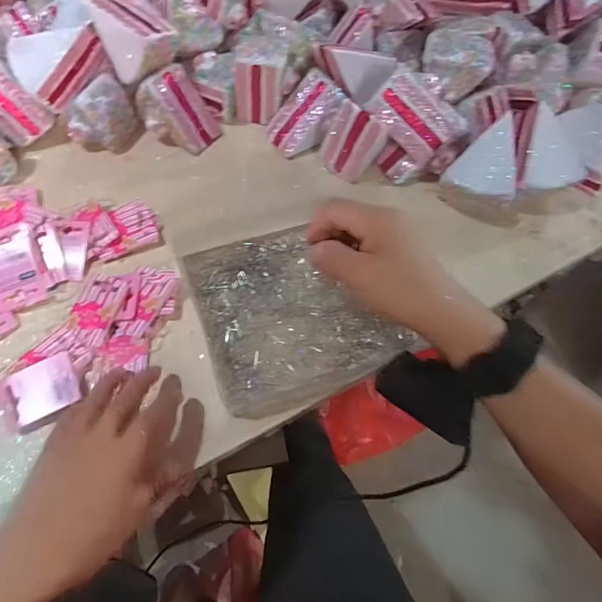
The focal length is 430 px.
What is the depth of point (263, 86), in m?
0.467
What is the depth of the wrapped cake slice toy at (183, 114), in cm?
48.8
